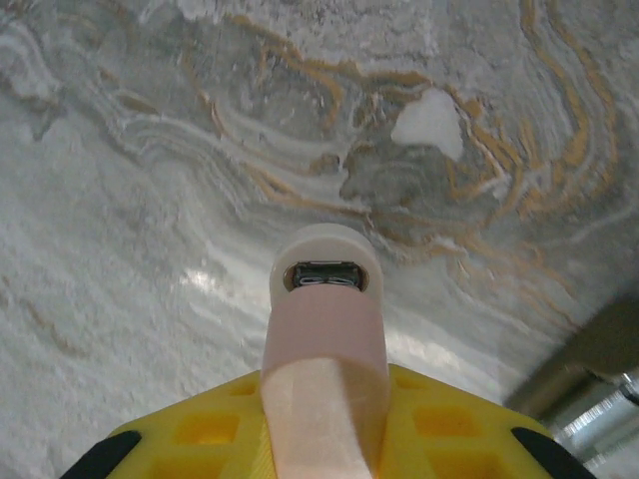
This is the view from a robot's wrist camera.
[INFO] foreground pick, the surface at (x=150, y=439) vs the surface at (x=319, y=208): the surface at (x=150, y=439)
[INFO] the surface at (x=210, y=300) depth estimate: 14.5 cm
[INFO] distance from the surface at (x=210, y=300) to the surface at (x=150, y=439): 8.5 cm
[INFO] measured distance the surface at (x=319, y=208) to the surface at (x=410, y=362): 6.5 cm
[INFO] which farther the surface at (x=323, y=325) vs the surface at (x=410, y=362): the surface at (x=410, y=362)
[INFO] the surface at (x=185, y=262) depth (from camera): 14.2 cm
